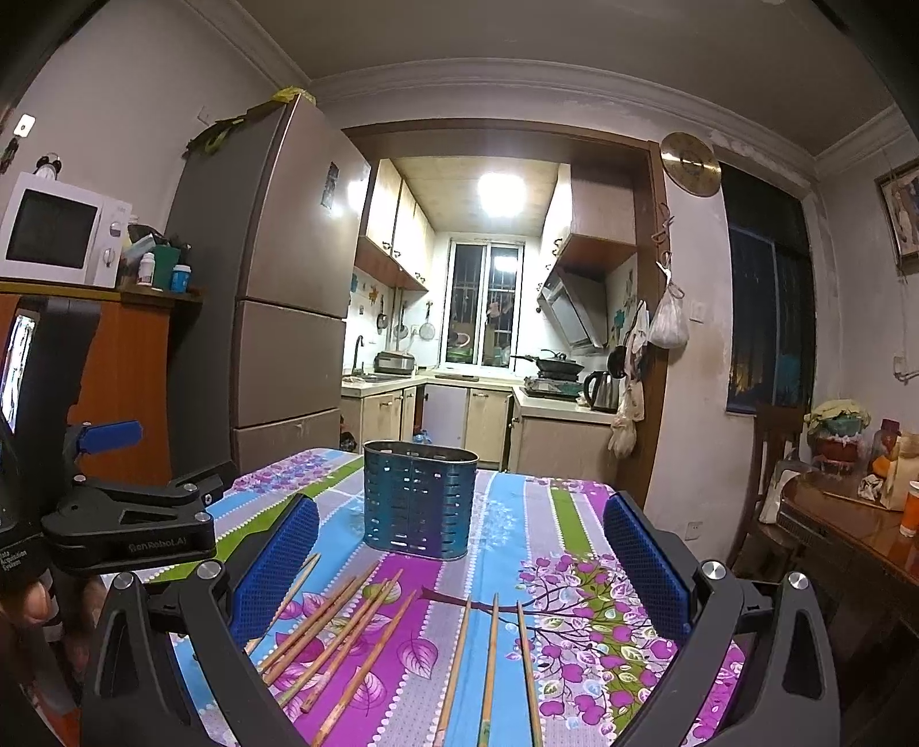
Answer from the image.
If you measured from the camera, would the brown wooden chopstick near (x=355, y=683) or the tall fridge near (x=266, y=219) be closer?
the brown wooden chopstick
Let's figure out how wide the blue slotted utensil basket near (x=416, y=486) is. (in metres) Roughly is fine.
roughly 0.14 m
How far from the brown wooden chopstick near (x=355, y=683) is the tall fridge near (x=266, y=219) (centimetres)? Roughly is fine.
roughly 102 cm
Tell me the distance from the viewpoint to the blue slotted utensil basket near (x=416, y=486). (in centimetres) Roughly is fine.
roughly 43 cm
